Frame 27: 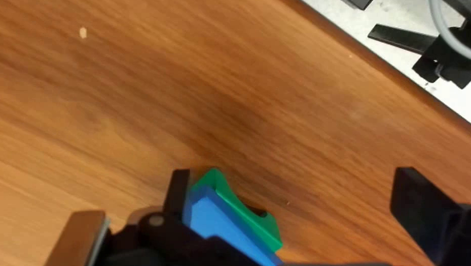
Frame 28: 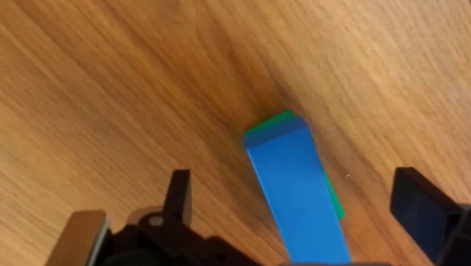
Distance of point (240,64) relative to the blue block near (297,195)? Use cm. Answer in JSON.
{"result_cm": 7.3}

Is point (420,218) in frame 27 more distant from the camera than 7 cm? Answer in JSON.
{"result": true}

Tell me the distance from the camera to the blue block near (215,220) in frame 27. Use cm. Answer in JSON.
{"result_cm": 20.1}

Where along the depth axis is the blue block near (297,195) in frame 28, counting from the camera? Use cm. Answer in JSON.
{"result_cm": 17.1}

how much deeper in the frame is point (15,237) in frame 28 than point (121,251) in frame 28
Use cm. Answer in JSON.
{"result_cm": 11.2}

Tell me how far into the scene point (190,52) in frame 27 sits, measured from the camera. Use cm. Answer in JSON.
{"result_cm": 21.1}

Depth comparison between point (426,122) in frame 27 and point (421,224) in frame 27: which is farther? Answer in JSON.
{"result": "point (426,122) in frame 27"}

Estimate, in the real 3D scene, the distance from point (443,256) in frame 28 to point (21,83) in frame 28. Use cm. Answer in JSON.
{"result_cm": 19.4}

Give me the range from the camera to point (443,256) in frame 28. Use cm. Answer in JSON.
{"result_cm": 9.0}

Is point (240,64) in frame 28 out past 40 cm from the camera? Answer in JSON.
{"result": false}

